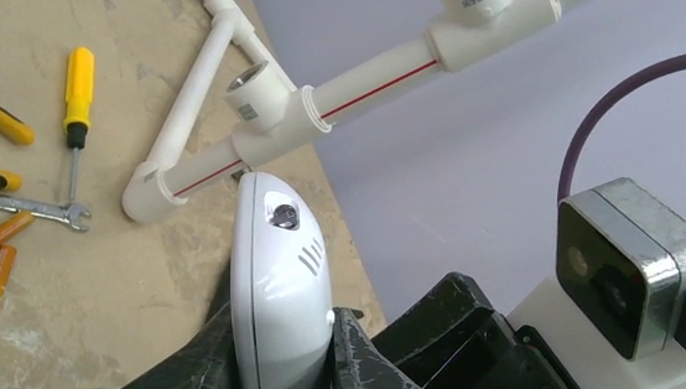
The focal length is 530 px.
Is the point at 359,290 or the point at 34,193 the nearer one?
the point at 34,193

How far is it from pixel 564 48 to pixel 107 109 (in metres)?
0.573

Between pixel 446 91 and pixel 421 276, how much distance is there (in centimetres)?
27.6

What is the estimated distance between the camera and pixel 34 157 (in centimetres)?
36.3

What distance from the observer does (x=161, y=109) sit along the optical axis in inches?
20.30

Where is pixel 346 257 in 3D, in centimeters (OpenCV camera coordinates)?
(0.4, 8.9, 75.1)

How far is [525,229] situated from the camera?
752mm

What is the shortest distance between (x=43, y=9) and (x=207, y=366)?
1.455 ft

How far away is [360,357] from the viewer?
0.102 metres

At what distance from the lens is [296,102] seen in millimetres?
337

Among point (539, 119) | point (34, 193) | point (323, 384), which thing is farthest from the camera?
point (539, 119)

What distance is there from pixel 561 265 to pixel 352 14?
71.4 centimetres

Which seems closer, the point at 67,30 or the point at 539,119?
the point at 67,30

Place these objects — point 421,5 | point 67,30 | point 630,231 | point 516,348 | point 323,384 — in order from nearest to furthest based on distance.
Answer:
point 323,384, point 630,231, point 516,348, point 67,30, point 421,5

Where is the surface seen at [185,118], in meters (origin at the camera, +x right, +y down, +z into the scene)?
(-0.148, -0.071, 0.497)

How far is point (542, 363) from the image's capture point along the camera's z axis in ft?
0.574

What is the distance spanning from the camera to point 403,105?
2.654 feet

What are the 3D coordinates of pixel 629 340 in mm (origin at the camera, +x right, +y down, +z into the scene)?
(87, 44, 162)

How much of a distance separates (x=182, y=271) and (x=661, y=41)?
0.631m

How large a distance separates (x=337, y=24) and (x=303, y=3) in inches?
2.74

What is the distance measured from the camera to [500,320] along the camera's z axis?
0.198m

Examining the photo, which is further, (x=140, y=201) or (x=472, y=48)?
(x=140, y=201)

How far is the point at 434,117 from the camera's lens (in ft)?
2.597
